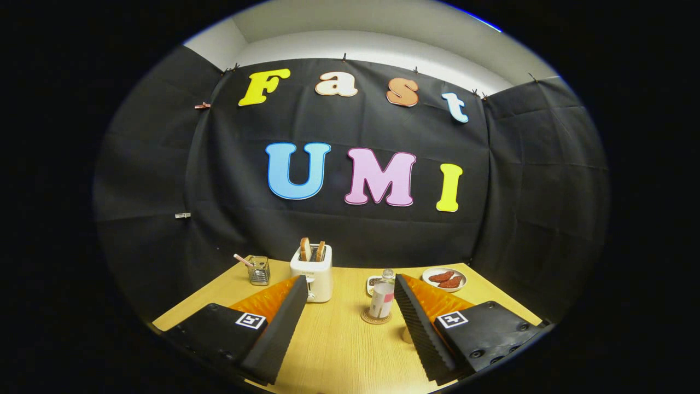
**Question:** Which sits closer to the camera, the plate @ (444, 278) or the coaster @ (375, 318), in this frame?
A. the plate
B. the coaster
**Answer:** B.

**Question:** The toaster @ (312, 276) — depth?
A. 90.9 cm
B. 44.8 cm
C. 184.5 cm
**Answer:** B.

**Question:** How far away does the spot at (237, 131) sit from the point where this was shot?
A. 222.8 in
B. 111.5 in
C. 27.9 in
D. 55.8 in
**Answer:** C.

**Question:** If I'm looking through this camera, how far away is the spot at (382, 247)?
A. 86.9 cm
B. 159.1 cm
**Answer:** A.

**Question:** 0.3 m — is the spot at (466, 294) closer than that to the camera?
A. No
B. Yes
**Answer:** A.

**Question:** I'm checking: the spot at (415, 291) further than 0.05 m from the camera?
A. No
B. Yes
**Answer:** B.

